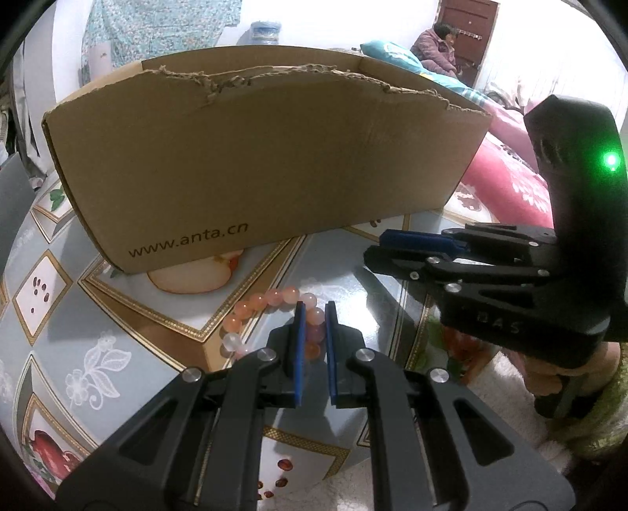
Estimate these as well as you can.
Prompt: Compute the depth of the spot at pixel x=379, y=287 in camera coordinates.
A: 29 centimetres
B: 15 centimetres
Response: B

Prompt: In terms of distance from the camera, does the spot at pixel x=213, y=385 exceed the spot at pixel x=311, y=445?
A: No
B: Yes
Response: A

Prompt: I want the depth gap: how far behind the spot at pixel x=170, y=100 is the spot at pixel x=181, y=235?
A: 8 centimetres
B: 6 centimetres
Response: B

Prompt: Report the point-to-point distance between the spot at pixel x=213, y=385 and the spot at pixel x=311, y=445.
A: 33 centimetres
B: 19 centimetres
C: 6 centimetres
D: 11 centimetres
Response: C

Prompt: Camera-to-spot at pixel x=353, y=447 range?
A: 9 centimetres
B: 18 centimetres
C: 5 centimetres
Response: A

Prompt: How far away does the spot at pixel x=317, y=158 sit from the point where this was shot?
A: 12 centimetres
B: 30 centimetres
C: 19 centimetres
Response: A

